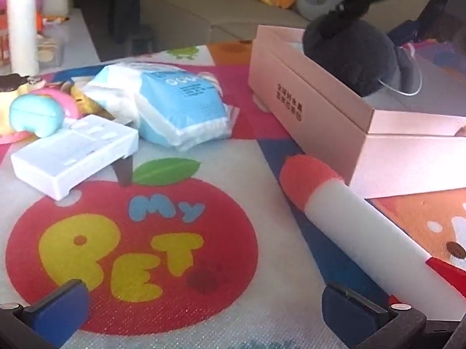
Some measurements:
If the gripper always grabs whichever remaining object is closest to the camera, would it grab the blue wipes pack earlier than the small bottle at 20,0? yes
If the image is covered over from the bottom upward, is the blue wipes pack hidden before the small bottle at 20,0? yes
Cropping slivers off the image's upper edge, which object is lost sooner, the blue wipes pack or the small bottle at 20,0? the small bottle
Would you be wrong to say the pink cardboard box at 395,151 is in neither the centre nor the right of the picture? yes
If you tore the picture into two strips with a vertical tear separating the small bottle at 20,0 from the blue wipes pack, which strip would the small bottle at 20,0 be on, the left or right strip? left
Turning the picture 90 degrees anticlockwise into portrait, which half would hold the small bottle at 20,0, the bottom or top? bottom
